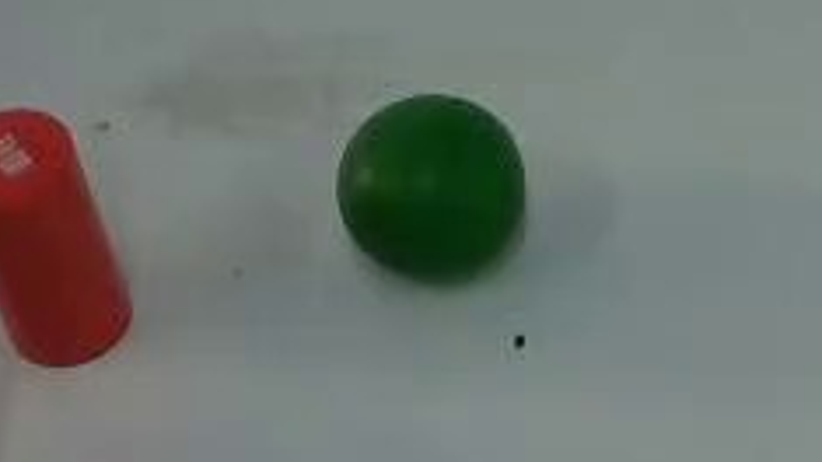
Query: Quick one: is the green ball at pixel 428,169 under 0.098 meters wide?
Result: Yes.
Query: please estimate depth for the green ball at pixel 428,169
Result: 48.6 centimeters.
